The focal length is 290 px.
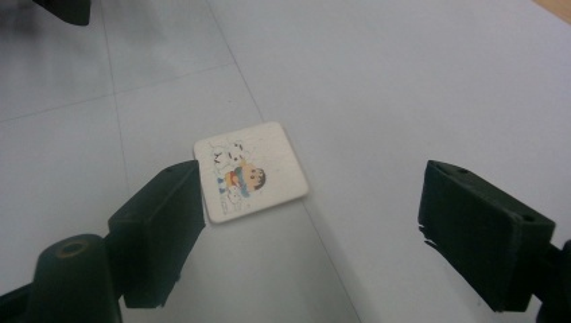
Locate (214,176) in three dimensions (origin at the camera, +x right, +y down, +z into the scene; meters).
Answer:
(-0.040, 0.009, 0.168)

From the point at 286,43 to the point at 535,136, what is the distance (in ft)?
0.63

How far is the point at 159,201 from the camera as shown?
7.1 centimetres

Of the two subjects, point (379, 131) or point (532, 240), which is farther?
point (379, 131)

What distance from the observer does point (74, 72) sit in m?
0.22

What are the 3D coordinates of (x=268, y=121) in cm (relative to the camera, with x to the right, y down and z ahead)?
(-1.1, -2.7, 19.8)

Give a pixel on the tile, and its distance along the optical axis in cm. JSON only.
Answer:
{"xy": [249, 170], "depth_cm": 17.0}

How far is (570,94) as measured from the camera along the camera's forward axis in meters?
0.22

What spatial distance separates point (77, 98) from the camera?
0.672ft

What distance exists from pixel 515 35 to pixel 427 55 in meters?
0.09

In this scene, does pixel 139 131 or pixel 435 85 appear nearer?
pixel 139 131

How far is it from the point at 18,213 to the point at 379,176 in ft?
0.67

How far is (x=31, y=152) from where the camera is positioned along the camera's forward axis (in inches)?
7.12

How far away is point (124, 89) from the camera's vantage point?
0.21 meters

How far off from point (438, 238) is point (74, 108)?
230mm

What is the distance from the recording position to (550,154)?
0.19 m

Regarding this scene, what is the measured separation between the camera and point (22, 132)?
0.19m

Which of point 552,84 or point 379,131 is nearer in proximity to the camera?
point 379,131
